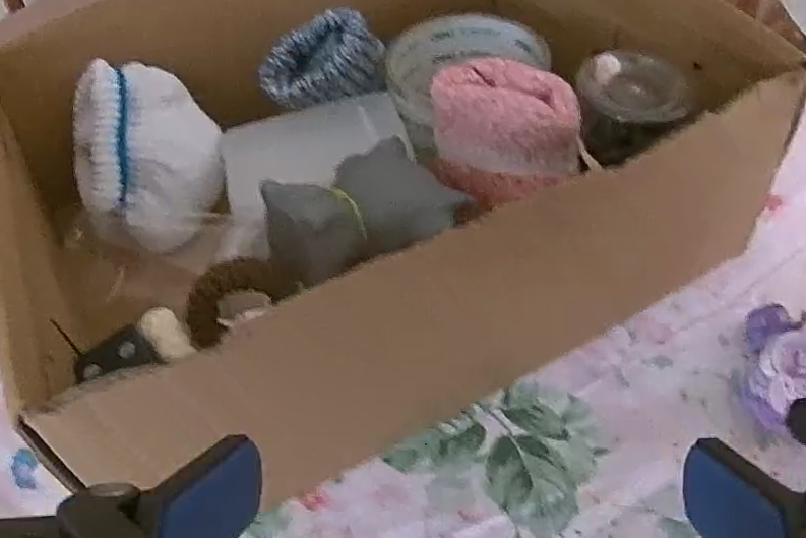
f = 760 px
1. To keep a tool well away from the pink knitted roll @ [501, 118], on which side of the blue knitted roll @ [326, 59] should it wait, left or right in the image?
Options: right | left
left
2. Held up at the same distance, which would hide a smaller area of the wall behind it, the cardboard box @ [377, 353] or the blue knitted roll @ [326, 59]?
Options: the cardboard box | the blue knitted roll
the blue knitted roll
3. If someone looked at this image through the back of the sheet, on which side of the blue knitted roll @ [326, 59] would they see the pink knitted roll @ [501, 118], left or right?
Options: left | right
left
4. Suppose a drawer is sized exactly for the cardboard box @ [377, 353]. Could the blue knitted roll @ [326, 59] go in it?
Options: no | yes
yes
